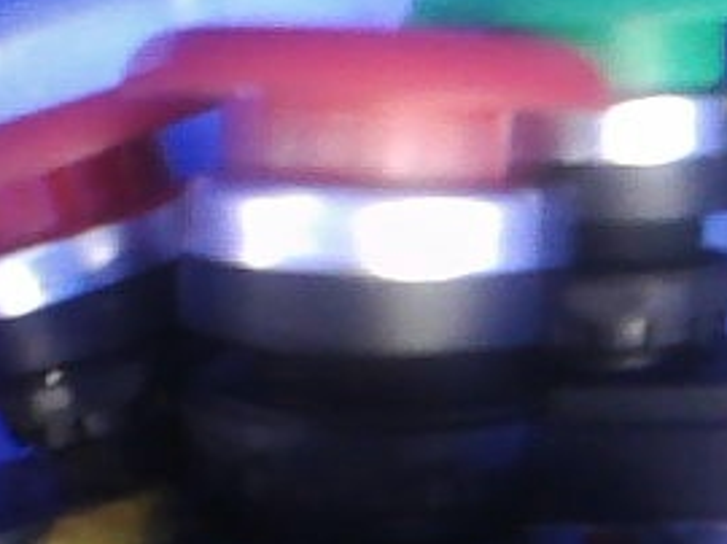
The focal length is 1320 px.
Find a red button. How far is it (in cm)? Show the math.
Position in the image: (354, 106)
Opposite edges: (363, 185), (367, 32)
Apparent size = sqrt((367 - 363)**2 + (185 - 32)**2) = 153 px
True size ~ 1.0 cm
Depth = focal length * true size / apparent size = 1320 * 1.0 / 153 = 8.6 cm
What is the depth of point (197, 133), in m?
0.15
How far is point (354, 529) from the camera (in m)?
0.10
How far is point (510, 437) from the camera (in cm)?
9.9
